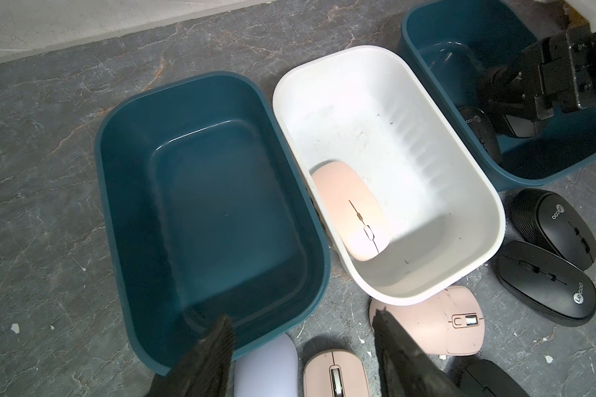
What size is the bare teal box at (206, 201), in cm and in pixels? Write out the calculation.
Real span ≈ 24.5 cm
Opposite edges: (177, 82), (243, 354)
Span in the image = √((243 − 177)² + (354 − 82)²) = 280 px
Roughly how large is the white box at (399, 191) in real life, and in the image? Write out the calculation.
Real span ≈ 24.6 cm
Opposite edges: (324, 56), (450, 283)
Span in the image = √((450 − 324)² + (283 − 56)²) = 260 px
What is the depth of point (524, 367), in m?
0.238
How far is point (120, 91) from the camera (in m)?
0.310
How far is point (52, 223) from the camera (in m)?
0.257
